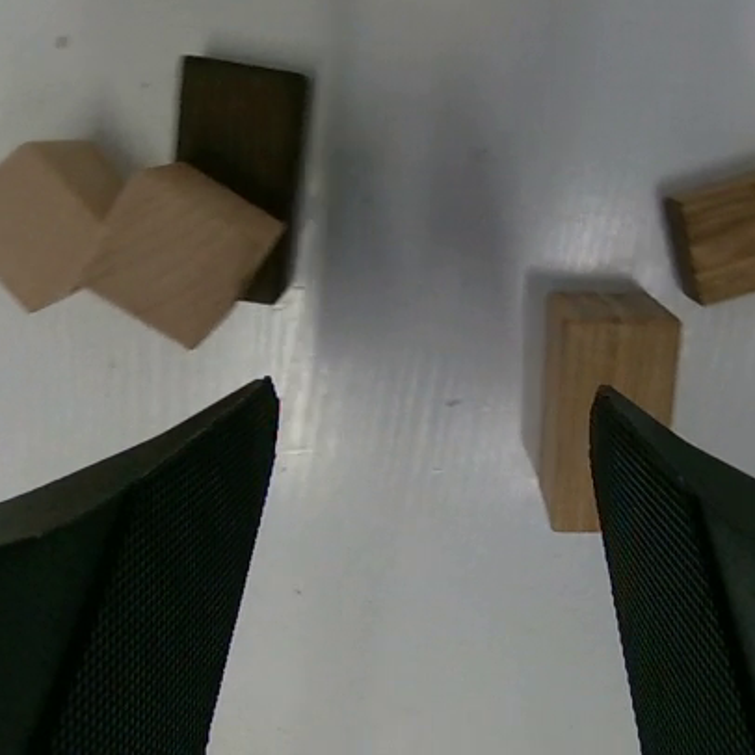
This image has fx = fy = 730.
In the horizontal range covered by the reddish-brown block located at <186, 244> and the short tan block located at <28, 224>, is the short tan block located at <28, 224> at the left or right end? left
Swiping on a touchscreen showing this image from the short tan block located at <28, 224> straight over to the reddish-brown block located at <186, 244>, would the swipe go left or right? right
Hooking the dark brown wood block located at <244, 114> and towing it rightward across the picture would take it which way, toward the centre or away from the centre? toward the centre
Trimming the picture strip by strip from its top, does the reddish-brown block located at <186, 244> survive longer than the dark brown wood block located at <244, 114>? yes
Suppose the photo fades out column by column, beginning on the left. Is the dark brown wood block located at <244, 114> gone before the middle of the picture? yes
